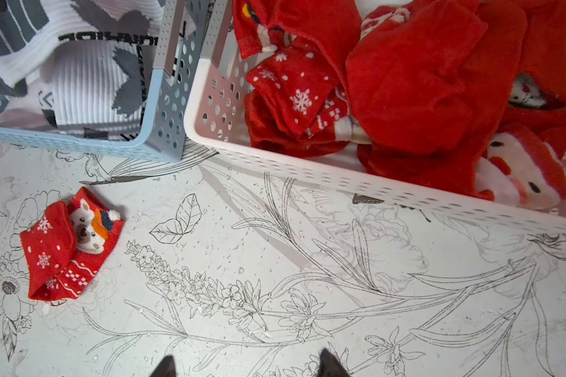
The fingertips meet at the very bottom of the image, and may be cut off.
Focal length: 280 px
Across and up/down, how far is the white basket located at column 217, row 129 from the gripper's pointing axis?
Left 2.9 cm, then up 3.9 cm

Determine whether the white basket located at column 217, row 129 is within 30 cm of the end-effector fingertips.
Yes

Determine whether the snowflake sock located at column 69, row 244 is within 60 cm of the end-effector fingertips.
Yes

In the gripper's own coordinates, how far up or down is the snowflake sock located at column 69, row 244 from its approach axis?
Down 7.5 cm

